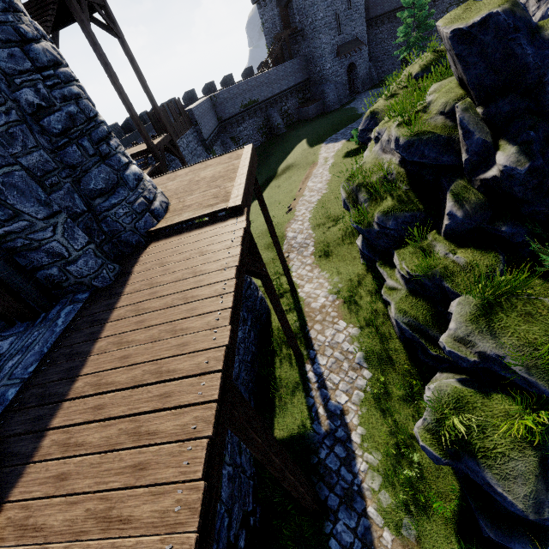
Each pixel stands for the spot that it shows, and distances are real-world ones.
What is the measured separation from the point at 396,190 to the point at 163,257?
294 inches

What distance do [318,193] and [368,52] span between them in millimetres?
40713

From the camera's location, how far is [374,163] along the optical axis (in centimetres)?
1068

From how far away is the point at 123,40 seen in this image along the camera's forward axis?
1322cm

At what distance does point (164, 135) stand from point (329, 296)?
41.8ft

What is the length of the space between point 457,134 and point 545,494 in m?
7.98

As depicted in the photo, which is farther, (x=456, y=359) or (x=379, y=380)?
(x=379, y=380)

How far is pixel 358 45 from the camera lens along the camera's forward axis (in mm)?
37125

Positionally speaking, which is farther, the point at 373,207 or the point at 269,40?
the point at 269,40

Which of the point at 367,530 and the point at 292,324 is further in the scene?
the point at 292,324

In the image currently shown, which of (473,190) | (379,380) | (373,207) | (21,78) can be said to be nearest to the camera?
(21,78)

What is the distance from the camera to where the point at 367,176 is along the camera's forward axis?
32.6 feet

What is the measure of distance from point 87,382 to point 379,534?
6.61 metres

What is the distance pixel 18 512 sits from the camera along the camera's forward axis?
8.06ft

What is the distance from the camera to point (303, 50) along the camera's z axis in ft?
118

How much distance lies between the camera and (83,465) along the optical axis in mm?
2611

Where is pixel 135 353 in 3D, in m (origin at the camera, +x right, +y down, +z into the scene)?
(-1.80, 1.03, 3.58)

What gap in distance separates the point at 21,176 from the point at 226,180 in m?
4.39

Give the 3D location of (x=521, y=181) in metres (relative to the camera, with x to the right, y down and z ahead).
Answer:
(5.36, -2.02, 5.95)

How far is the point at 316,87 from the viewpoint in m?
37.7

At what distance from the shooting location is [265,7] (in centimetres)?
3594

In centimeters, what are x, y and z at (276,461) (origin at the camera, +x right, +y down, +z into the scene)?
(3, 293, 430)

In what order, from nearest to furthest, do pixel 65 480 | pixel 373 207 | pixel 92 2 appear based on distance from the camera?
1. pixel 65 480
2. pixel 373 207
3. pixel 92 2
